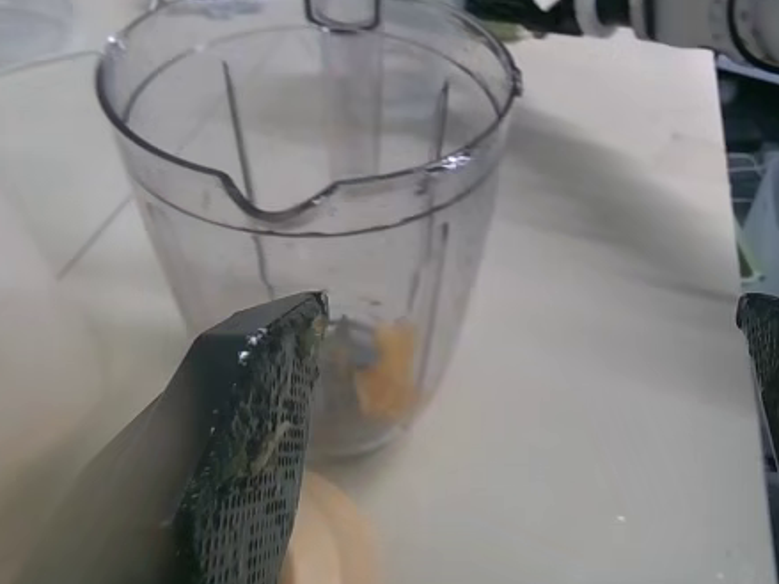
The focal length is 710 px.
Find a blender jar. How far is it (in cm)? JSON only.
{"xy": [251, 148], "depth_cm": 28.9}
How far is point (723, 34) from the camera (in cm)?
40.7
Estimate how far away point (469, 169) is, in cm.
20.0
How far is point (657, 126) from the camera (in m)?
0.552
